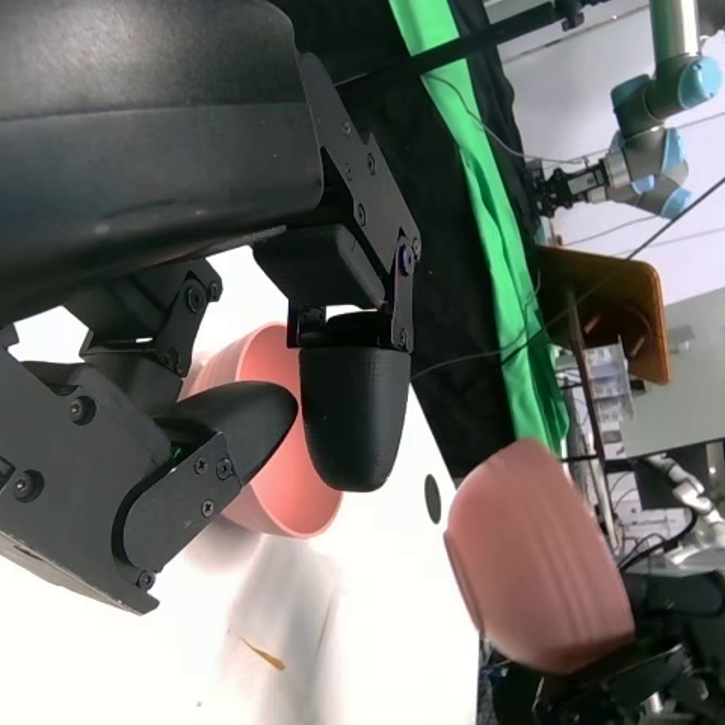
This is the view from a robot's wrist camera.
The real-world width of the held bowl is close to 7.3 cm.
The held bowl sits 26.8 cm from the camera.
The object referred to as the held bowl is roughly 10.3 cm long.
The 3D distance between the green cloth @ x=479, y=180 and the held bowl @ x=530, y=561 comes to 82.5 cm.
